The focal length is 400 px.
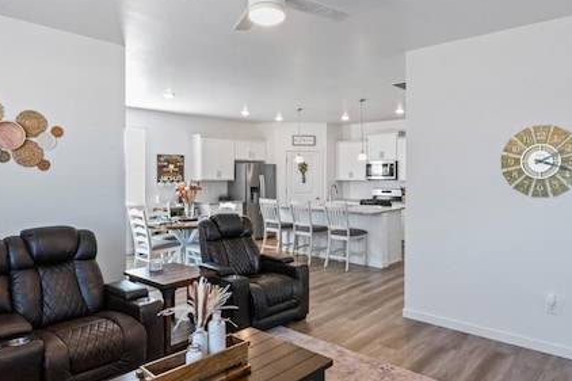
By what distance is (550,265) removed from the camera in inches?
130

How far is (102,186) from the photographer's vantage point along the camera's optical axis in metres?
3.92

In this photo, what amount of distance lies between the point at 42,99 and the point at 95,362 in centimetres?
234

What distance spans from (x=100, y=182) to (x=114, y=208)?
0.28 m

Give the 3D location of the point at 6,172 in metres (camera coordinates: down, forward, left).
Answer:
(-0.15, 3.39, 2.34)

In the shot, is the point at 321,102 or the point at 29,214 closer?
the point at 29,214

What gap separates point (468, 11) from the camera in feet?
10.2

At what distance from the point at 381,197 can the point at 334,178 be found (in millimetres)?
1264

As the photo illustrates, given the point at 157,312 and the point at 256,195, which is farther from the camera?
the point at 256,195

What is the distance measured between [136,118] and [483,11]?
625cm

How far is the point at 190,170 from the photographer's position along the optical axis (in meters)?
8.48

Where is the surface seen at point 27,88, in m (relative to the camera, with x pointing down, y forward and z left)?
(-0.88, 3.48, 2.22)

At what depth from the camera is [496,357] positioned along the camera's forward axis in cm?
323

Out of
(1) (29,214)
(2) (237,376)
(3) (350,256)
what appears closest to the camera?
(2) (237,376)

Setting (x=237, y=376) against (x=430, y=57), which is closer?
(x=237, y=376)

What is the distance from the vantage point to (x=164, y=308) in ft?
10.2

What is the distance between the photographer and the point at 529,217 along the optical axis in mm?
3416

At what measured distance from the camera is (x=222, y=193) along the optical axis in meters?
9.18

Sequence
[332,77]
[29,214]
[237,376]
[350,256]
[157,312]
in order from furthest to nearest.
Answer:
[350,256] > [332,77] > [29,214] > [157,312] > [237,376]

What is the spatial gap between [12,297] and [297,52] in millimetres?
3263

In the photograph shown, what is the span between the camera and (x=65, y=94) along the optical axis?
12.1ft

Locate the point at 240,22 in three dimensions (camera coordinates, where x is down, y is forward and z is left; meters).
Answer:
(-1.06, 2.51, 0.28)

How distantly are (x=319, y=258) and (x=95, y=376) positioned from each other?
4746 millimetres
